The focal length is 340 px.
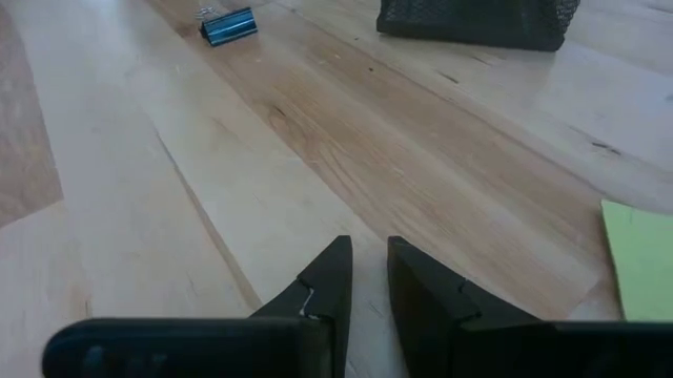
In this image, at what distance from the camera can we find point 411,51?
0.651 ft

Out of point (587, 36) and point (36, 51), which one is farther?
point (36, 51)

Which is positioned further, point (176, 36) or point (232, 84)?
point (176, 36)

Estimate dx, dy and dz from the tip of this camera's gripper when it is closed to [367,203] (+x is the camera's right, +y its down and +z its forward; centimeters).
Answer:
(0.0, -1.4, 2.0)

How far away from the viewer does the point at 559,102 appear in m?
0.162

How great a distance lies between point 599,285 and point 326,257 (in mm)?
86

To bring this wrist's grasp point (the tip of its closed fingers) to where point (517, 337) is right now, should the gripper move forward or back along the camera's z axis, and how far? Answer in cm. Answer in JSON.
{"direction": "back", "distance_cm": 6.6}

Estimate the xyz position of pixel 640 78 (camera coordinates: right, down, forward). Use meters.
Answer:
(0.153, -0.056, 0.171)

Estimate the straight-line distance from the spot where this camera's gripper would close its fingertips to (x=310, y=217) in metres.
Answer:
0.028

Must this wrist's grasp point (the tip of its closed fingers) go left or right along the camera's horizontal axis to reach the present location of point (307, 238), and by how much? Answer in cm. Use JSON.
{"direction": "left", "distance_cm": 2.1}

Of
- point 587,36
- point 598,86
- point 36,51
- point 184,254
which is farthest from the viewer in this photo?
point 36,51

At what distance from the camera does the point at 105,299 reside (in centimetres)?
10.9

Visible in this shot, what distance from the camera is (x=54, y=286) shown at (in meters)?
0.113

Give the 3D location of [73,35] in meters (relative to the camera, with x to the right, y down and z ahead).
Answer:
(-0.186, -0.108, 0.237)

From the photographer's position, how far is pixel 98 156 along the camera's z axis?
15.4cm

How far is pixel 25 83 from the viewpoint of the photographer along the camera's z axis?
0.198 m

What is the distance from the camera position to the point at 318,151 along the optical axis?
0.488 ft

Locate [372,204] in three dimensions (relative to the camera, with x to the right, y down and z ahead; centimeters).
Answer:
(1.3, 0.5, 12.9)

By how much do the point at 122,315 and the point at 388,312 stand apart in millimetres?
82

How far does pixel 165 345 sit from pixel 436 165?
123mm

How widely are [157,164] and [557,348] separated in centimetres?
15.5

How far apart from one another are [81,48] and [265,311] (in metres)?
0.253

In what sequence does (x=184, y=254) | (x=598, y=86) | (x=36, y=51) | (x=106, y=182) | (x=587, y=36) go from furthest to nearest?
1. (x=36, y=51)
2. (x=587, y=36)
3. (x=598, y=86)
4. (x=106, y=182)
5. (x=184, y=254)

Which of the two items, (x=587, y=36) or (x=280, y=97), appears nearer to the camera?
(x=280, y=97)

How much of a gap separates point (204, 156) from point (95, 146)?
0.056 meters

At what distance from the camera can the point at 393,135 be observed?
0.153 meters

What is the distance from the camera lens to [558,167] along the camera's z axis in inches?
5.35
